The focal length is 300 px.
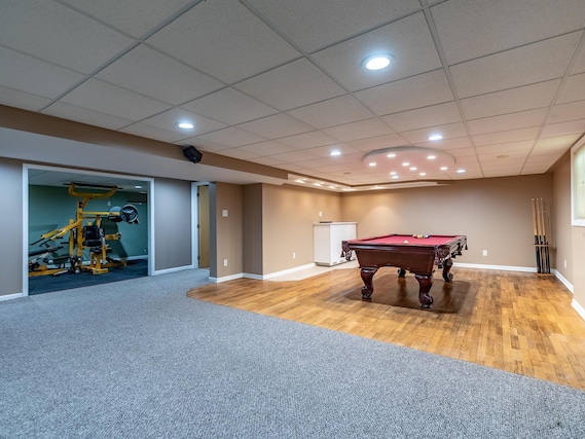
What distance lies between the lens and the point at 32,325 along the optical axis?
3.33 metres

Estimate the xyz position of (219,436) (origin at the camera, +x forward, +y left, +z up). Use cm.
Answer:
(160, 40, -118)

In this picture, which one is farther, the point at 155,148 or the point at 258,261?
the point at 258,261

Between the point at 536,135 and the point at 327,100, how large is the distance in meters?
2.83

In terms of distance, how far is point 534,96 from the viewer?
246 cm

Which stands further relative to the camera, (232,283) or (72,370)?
(232,283)

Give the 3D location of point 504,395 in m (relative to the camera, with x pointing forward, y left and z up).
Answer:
(1.99, -1.41, -1.17)

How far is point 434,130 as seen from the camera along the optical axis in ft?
11.1

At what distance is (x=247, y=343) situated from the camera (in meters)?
2.82

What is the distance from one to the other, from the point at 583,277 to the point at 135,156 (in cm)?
565

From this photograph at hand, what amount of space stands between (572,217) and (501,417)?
369 centimetres

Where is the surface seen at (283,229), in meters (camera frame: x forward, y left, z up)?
(6.76, 0.22, -0.24)

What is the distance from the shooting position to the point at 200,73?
80.2 inches

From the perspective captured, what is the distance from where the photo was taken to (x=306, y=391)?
6.69 feet

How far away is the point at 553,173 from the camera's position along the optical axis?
6330 millimetres

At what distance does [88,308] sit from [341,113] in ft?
13.6

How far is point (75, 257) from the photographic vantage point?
7057 millimetres

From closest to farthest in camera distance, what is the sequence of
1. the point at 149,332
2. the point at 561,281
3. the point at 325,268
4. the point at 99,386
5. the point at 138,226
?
the point at 99,386 → the point at 149,332 → the point at 561,281 → the point at 325,268 → the point at 138,226

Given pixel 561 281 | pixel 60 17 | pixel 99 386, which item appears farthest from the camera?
pixel 561 281

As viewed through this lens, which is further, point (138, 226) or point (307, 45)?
point (138, 226)

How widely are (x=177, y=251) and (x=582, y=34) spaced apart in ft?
23.7

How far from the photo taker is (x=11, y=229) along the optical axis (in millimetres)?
4466

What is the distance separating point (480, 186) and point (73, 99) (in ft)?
26.0
